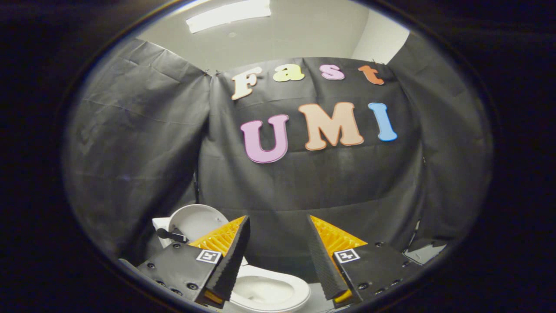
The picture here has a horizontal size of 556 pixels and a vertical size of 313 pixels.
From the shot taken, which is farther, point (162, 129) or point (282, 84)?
point (282, 84)

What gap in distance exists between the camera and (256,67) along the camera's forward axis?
0.88 metres

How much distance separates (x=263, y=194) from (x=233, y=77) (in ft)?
3.42

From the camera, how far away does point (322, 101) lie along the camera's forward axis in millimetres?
761

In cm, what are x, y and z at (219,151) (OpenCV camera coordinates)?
(-40.0, -8.3, 86.0)

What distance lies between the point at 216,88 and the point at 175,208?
3.466 feet

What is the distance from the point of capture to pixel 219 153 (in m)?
0.86

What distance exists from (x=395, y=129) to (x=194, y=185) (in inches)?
54.05

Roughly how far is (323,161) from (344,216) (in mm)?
374

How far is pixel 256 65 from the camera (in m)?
0.89

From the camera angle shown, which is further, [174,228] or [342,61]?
[342,61]

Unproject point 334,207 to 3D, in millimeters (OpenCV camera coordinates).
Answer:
(288, 278, 698)

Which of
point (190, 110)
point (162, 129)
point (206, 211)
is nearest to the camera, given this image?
point (206, 211)

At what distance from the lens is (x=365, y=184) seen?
0.68 metres

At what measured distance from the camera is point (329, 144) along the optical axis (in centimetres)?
73.2

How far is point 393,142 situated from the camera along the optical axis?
667 millimetres

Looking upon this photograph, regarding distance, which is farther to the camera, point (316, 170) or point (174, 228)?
point (316, 170)

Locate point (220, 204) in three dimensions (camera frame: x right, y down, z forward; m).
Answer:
(-0.376, 0.296, 0.788)

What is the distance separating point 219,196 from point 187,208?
369 mm

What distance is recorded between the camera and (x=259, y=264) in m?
0.68

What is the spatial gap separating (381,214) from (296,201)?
21.20 inches

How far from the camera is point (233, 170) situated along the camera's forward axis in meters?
0.82

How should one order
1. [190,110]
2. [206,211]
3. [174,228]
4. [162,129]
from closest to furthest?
[174,228]
[206,211]
[162,129]
[190,110]
